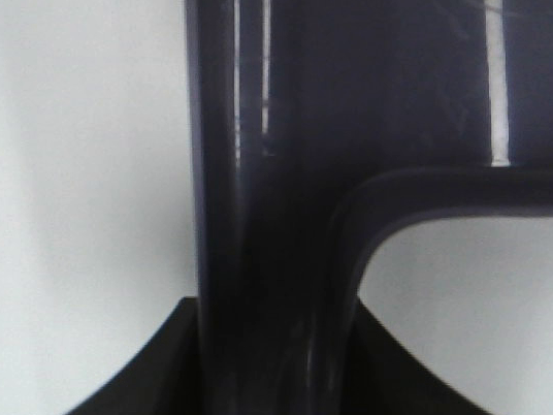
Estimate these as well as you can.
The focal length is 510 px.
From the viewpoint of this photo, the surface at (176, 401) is 0.086 metres away.
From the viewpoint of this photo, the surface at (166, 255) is 0.145 metres away.
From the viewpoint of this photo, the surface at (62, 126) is 0.134 metres away.
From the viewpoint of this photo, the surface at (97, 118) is 0.132 metres away.
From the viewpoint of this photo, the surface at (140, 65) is 0.127 metres away.
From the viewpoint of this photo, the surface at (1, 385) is 0.163 metres away.
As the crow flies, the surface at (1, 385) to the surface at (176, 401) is 0.107 metres.
